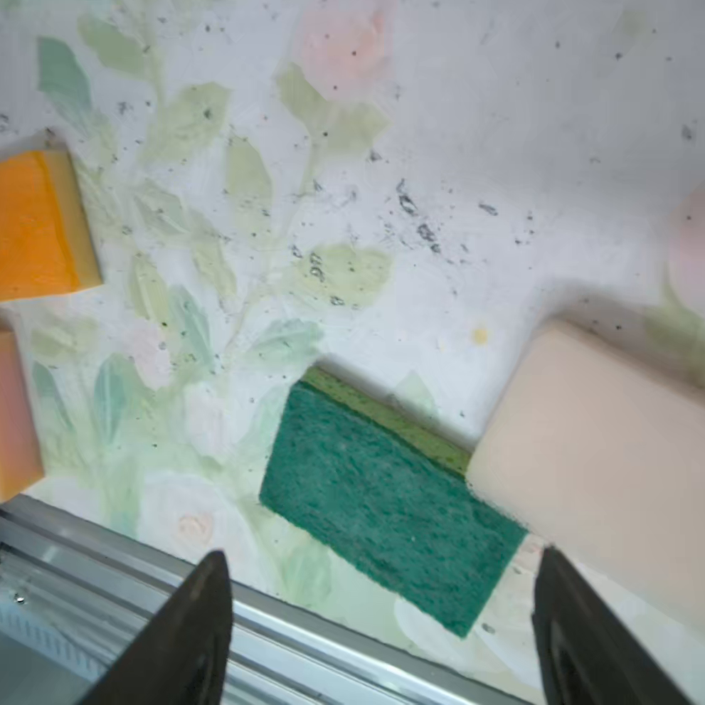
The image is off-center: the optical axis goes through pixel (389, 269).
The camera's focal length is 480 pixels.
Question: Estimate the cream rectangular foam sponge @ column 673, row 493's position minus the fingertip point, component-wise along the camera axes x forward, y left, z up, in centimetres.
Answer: 6.8, -10.0, -1.0

